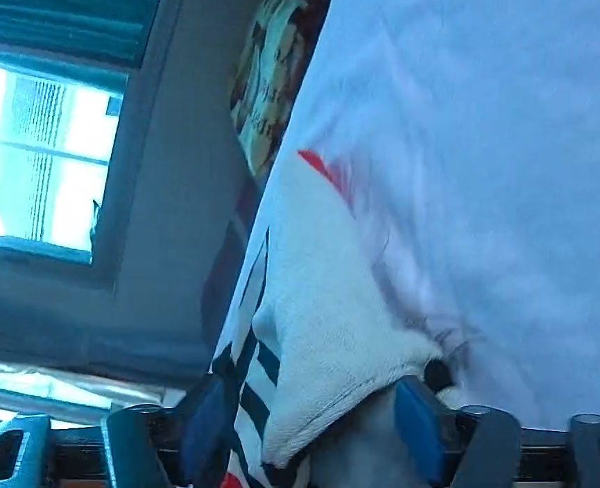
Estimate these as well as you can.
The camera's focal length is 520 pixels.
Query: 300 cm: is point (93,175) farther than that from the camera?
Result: no
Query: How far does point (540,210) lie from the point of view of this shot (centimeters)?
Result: 15.4
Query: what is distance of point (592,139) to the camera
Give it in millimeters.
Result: 136
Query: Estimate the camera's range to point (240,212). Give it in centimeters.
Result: 180.3
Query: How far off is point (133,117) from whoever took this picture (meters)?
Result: 1.766
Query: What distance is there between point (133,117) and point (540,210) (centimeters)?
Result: 180.7
